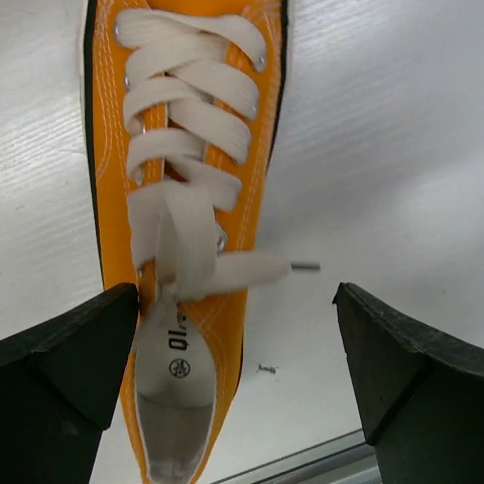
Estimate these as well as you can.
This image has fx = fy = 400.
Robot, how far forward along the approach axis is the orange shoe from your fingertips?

About 4.8 centimetres.

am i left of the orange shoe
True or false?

False.

